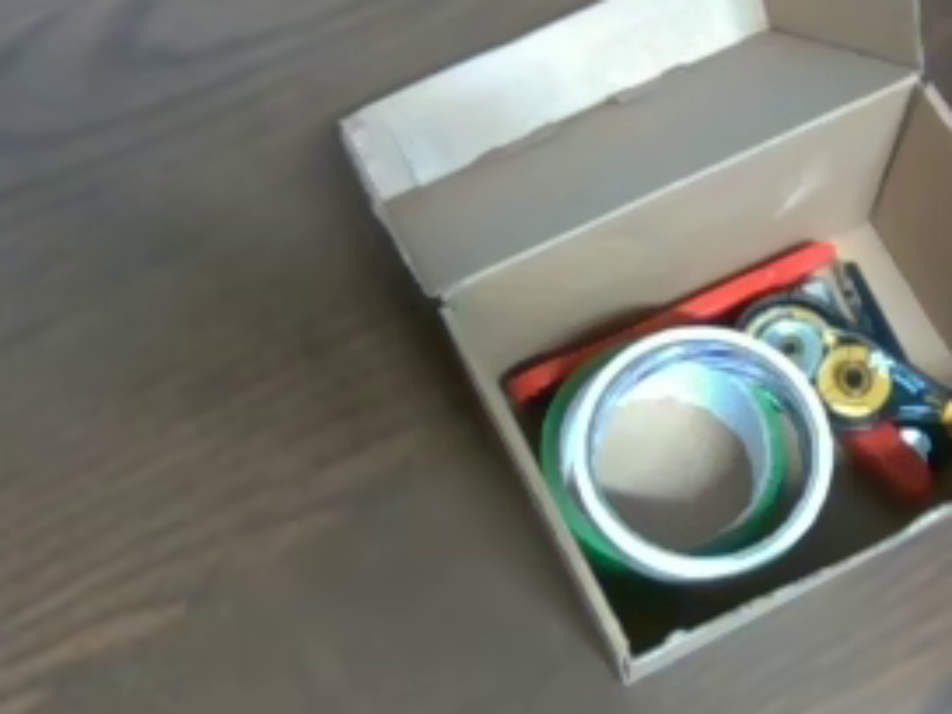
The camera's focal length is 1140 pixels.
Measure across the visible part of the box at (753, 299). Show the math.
True span ≈ 26.3 cm
Edges: (599, 5), (883, 547)
Span in the image = √((883 − 599)² + (547 − 5)²) = 612 px
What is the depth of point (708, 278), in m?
0.471
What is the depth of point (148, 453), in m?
0.476
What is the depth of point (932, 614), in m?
0.456
